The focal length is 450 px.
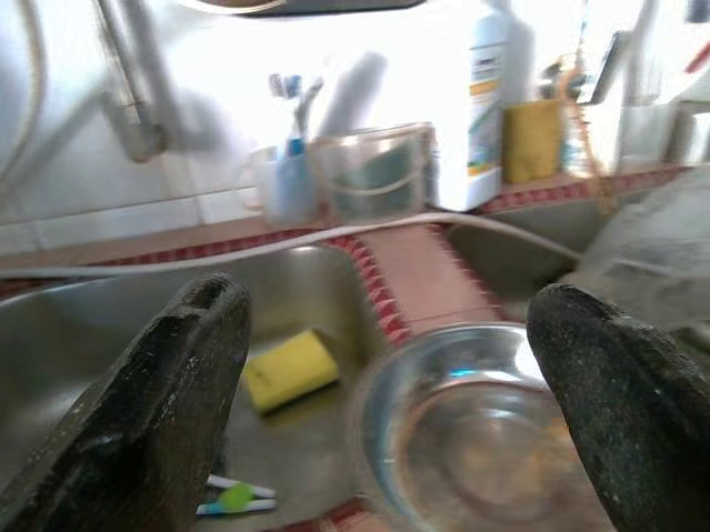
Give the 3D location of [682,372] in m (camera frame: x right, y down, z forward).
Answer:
(0.048, 0.015, 0.064)

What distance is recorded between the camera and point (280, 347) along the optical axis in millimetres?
514

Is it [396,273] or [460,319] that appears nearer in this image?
[460,319]

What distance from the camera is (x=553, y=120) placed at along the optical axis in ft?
1.755

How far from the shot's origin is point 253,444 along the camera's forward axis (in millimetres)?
448

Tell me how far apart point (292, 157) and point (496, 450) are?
1.147 feet

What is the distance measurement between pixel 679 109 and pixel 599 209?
0.544 ft

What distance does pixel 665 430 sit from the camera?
0.062 metres

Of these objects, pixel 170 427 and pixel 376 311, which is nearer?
pixel 170 427

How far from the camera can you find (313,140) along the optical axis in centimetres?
47.5

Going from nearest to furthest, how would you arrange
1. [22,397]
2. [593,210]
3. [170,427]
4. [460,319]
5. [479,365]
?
1. [170,427]
2. [479,365]
3. [460,319]
4. [22,397]
5. [593,210]

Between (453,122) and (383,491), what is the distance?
367 millimetres

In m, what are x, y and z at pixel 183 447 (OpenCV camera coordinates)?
(-0.026, 0.027, 0.067)

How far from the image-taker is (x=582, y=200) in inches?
20.62

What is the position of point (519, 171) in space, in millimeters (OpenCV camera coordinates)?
(203, -117, 551)

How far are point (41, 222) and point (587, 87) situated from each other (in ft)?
2.068

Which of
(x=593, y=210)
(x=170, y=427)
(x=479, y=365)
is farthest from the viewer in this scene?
(x=593, y=210)

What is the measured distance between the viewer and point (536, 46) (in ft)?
1.715

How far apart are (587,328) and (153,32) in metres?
0.510

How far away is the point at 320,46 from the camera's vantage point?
48.5 centimetres

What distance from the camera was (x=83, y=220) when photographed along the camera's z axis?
0.522m

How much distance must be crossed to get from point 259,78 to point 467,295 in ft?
1.083

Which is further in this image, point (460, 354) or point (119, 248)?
point (119, 248)
